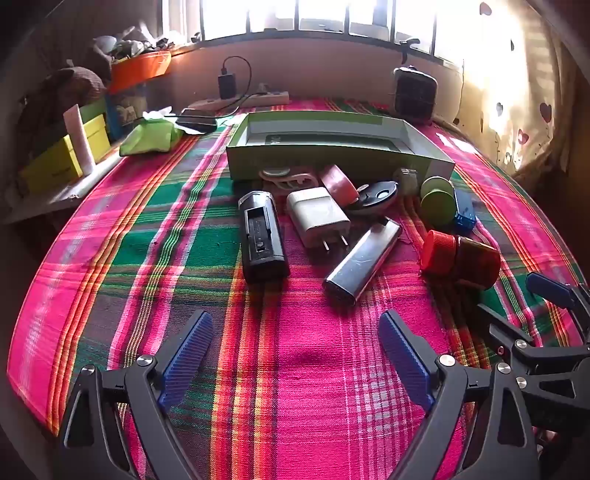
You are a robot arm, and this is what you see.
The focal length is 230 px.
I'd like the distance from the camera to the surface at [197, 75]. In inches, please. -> 19.2 in.
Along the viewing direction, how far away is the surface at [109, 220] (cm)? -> 18.1 cm.
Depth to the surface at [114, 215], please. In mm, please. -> 187 mm.
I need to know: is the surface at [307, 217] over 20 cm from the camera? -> No.
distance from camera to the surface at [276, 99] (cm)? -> 45.9 cm.
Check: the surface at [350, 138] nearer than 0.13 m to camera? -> No.
